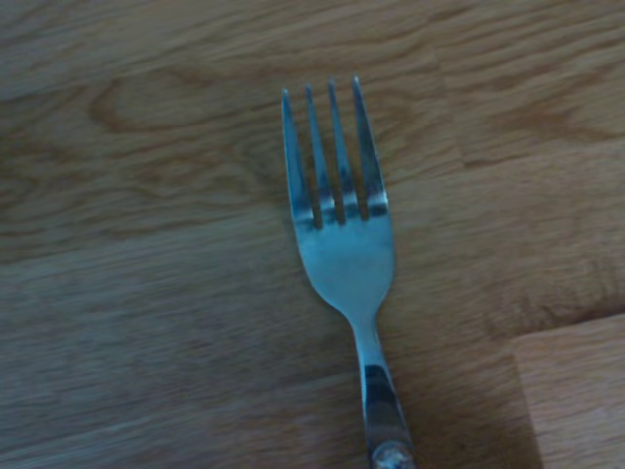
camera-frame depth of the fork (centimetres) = 16.2
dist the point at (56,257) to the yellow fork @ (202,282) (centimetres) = not in view
